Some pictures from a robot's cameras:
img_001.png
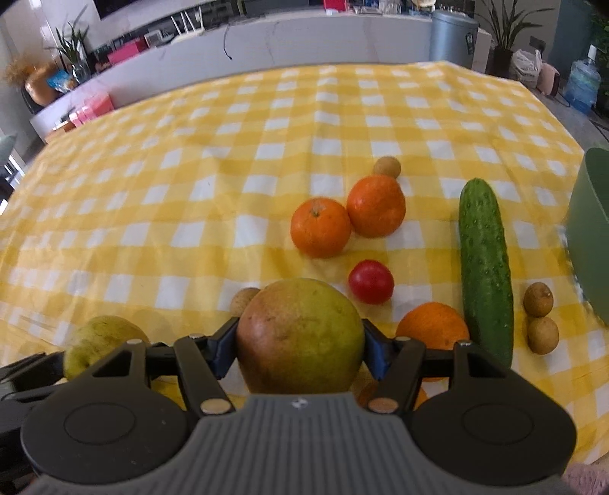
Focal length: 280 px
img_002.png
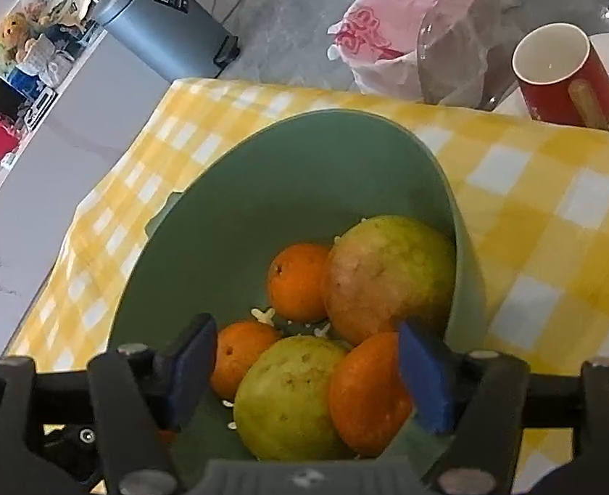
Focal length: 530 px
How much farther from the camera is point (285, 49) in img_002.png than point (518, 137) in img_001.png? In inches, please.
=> 43.7 in
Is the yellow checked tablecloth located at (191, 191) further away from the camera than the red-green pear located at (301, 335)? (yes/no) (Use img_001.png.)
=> Yes
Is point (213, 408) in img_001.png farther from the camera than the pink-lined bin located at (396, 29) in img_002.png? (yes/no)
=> No
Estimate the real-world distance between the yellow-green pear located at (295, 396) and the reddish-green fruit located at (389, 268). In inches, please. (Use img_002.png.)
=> About 2.5 in
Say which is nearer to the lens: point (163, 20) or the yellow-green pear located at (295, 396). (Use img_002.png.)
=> The yellow-green pear located at (295, 396)
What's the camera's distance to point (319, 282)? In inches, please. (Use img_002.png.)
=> About 10.9 in
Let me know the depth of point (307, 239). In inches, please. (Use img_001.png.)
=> About 7.6 in
